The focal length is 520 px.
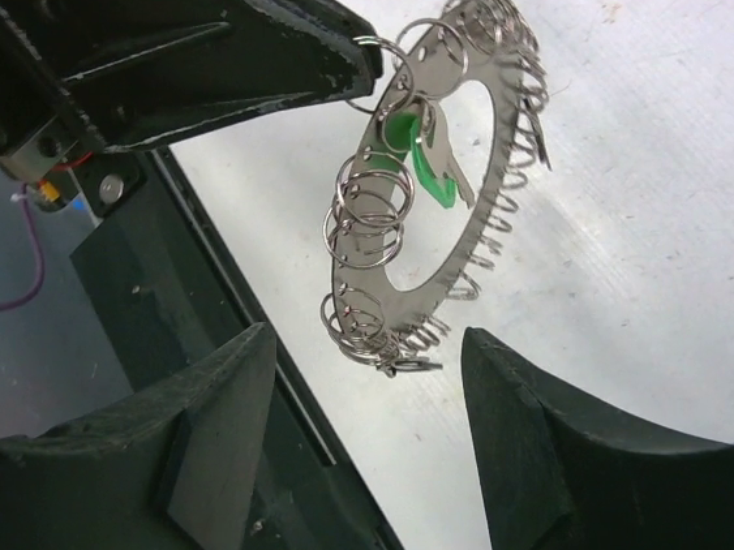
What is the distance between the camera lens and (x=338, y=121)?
0.43 m

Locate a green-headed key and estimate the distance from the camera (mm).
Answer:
(419, 155), 152 mm

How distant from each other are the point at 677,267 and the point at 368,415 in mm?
241

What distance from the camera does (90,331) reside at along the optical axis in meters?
0.52

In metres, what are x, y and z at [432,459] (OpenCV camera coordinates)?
(0.048, 0.135, 0.377)

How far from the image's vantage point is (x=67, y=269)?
535 mm

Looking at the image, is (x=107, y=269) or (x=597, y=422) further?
(x=107, y=269)

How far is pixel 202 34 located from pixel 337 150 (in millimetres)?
306

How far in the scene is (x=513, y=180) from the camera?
37.0 centimetres

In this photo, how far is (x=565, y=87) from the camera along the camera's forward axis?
0.36m

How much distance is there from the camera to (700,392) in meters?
0.32

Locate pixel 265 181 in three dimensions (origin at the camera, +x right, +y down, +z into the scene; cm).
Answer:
(-8.9, -8.2, 45.2)

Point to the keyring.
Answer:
(466,266)

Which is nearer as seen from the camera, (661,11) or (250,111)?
(250,111)

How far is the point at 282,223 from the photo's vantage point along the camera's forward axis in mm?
442

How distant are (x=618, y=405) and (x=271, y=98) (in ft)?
1.00

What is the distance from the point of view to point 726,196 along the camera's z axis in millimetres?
318

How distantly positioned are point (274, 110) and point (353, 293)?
6.2cm

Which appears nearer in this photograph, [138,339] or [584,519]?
[584,519]
